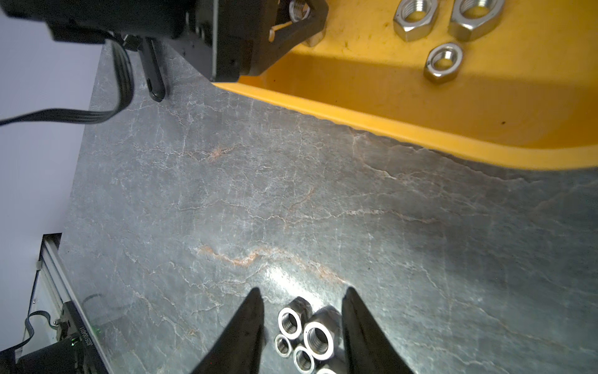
Moving the shallow yellow plastic storage tub located at column 514, row 114 the least distance sideways to touch a side border, which border, left or right, would it touch?
Right.

Sliding the shallow yellow plastic storage tub located at column 514, row 114 straight sideways out of the frame, which way is the shorter trip, left or right?
Right.

Between the hex nut located at column 449, row 51 and the image centre, which has the smaller pixel x-coordinate, the centre or the object?
The centre.

